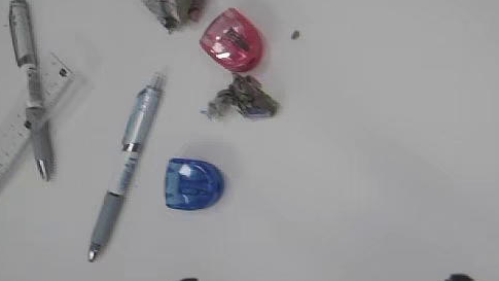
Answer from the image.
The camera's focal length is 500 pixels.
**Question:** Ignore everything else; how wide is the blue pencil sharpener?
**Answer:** 1.6 in

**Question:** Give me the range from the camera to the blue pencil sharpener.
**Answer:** 14.2 in

